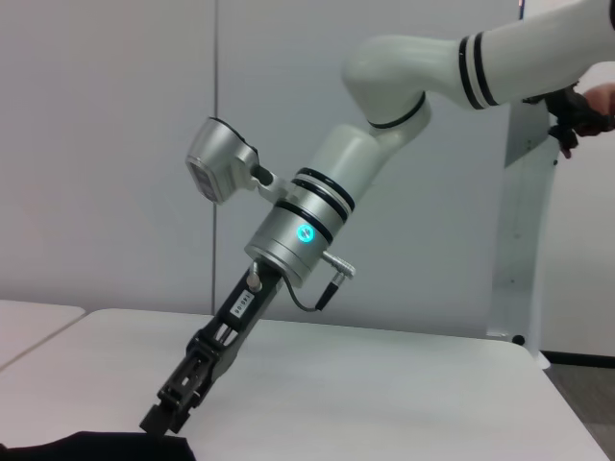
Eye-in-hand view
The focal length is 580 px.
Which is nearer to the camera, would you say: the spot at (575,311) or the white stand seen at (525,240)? white stand seen at (525,240)
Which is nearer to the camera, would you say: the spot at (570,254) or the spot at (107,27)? spot at (107,27)
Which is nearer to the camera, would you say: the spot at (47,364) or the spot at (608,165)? spot at (47,364)
